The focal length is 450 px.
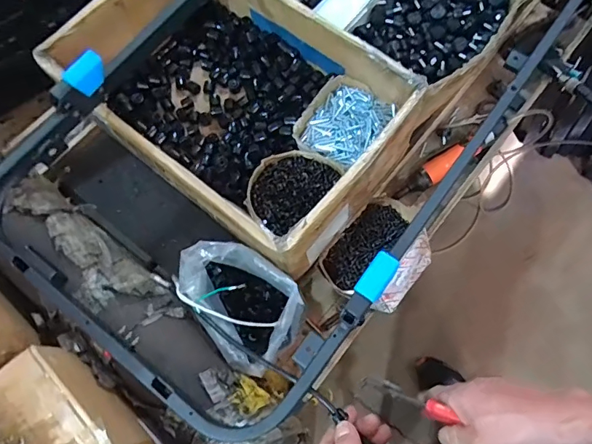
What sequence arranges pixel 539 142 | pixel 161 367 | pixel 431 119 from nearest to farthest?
pixel 161 367
pixel 431 119
pixel 539 142

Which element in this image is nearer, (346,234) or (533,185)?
(346,234)

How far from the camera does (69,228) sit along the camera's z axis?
0.62 m

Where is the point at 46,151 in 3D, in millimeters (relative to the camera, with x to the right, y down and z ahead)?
(-342, -97, 640)

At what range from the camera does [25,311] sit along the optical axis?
622 millimetres

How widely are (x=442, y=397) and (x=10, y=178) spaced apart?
61.6cm

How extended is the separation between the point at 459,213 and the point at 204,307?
3.448 ft

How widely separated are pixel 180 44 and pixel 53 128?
351 millimetres

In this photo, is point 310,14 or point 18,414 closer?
point 18,414

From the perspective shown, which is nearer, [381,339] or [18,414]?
[18,414]

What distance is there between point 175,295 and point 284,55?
0.49m

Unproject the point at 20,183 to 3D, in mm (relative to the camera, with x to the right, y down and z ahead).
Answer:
(-378, -54, 642)

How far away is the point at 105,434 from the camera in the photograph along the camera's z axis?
45.6 cm

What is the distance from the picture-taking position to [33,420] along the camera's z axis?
1.553 feet

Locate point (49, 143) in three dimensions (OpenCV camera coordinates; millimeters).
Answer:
(-338, -108, 641)

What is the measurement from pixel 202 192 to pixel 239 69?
0.36 metres

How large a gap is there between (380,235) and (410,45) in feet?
1.23

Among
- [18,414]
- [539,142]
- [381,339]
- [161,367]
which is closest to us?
[18,414]

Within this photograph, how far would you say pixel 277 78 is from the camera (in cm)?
84.3

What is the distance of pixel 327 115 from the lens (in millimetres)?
781

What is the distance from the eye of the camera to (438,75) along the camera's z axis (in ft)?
2.64

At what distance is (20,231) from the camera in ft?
2.00

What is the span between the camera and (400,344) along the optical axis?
1352 mm
